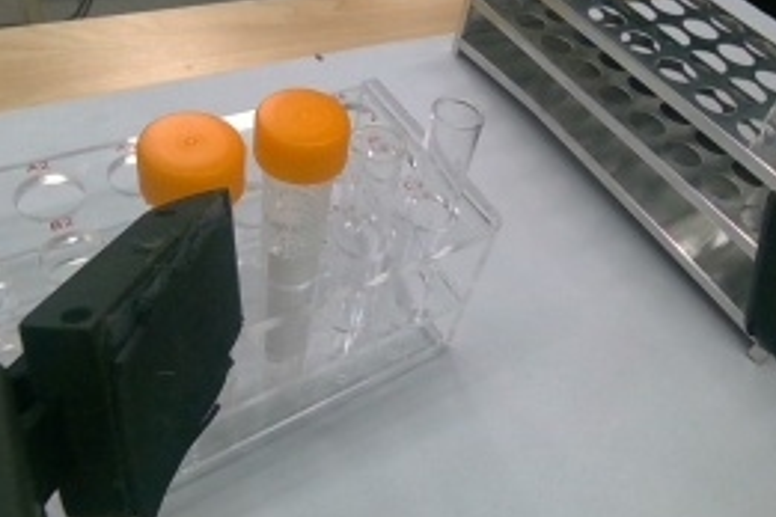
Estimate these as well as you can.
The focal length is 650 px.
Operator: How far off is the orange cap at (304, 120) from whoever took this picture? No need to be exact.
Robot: 14 centimetres
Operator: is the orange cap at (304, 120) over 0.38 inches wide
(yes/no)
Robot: yes
